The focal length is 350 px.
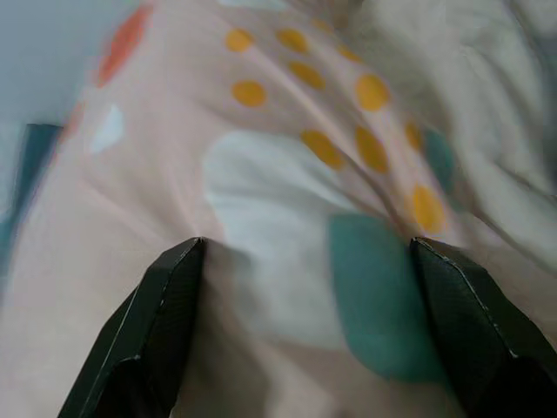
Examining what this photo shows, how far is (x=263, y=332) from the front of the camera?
3.59 inches

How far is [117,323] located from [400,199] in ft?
0.286

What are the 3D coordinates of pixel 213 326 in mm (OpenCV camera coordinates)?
(-17, 32, 93)

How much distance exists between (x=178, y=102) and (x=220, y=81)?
0.054 feet

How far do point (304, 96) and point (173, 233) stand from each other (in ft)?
0.209

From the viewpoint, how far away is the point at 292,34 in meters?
0.138

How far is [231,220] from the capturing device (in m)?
0.107

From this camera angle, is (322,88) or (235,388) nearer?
(235,388)

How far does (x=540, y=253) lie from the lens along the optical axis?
120 mm

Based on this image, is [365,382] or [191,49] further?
[191,49]

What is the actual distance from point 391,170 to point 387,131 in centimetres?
1.4

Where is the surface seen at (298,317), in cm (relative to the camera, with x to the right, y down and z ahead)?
(0.5, 3.0, 9.3)

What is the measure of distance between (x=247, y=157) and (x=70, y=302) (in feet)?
0.242

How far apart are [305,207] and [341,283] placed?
0.024 meters

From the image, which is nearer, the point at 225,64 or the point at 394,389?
the point at 394,389

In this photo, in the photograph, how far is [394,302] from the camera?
0.091 metres

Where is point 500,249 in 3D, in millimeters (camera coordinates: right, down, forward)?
(71, 14, 112)

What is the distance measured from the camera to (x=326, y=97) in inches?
4.87

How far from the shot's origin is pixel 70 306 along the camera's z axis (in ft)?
0.370

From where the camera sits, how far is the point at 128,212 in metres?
0.119

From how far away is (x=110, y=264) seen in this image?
0.373 ft
